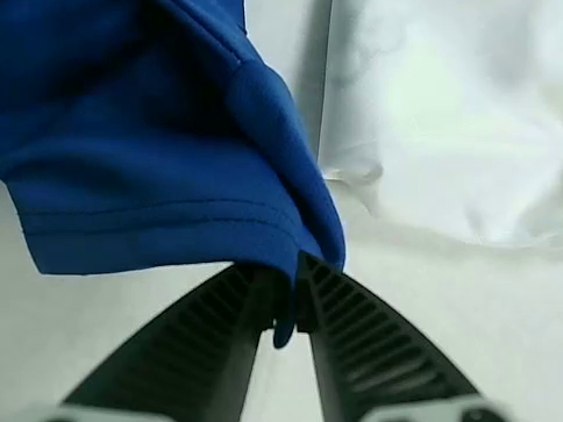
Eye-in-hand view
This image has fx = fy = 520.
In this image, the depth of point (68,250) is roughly 14.8 cm.
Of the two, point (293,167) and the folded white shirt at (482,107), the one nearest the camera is point (293,167).
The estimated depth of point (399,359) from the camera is 9.2 cm.
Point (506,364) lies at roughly 25.3 cm from the camera.
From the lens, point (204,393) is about 8.8 cm away.
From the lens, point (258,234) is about 13.2 cm away.
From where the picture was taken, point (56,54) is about 18.2 cm away.
